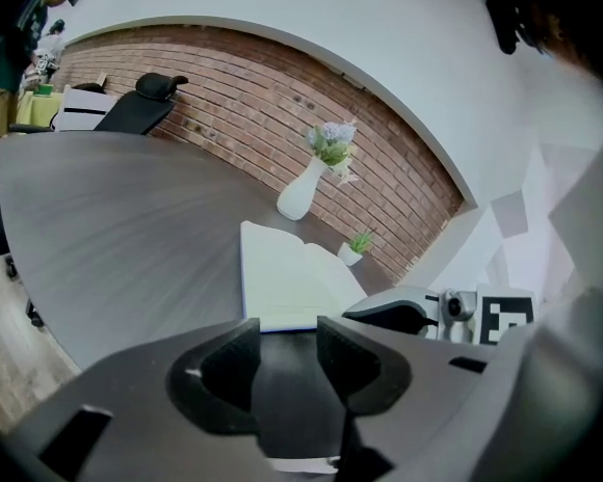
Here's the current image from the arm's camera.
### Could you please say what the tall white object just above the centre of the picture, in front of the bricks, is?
It is a white vase holding flowers.

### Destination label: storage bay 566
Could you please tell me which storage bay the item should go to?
The item should go to storage bay 566.

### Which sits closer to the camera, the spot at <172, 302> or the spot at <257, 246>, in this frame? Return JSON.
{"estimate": "spot at <172, 302>"}

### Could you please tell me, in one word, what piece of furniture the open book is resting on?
Table

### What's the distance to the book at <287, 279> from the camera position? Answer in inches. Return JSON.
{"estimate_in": 7.4}

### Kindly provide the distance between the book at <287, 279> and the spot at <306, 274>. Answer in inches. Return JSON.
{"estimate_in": 1.6}

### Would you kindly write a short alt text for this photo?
A gripper's view of a dark tabletop with an open blank book, in a room with a brick wall.

